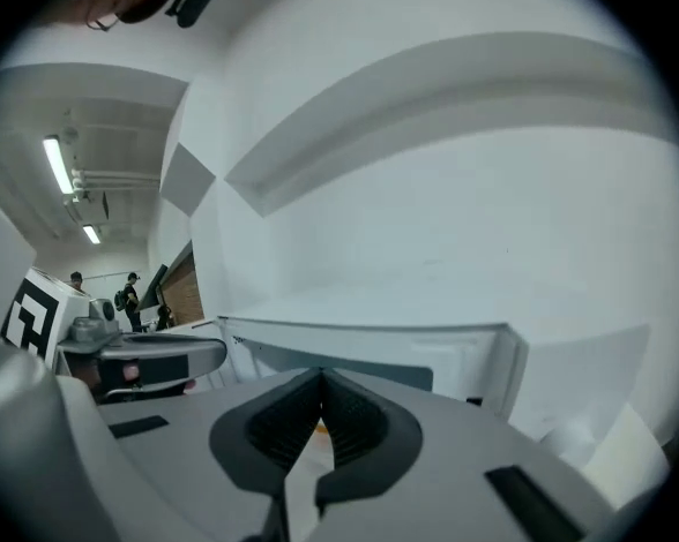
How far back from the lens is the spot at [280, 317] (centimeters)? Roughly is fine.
roughly 18 cm
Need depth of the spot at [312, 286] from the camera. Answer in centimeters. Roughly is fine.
roughly 59 cm
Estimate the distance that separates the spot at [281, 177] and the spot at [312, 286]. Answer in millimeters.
roughly 445 mm
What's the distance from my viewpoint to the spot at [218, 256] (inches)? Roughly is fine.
roughly 22 in
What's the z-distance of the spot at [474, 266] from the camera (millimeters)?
roughly 351 mm
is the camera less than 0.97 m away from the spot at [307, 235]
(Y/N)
Y
